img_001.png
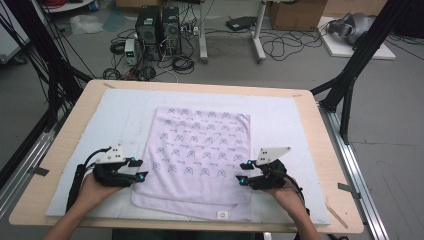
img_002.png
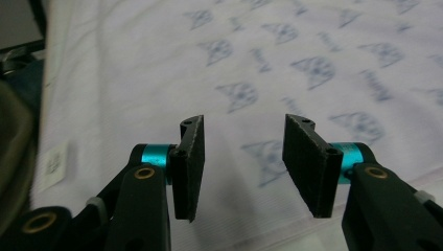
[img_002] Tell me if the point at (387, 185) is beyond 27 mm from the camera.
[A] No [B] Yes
B

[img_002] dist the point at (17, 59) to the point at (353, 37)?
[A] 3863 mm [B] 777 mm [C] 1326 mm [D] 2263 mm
C

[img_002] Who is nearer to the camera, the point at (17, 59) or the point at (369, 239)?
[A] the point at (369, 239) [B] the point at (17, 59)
A

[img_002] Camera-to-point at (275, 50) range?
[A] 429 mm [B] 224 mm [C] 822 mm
B

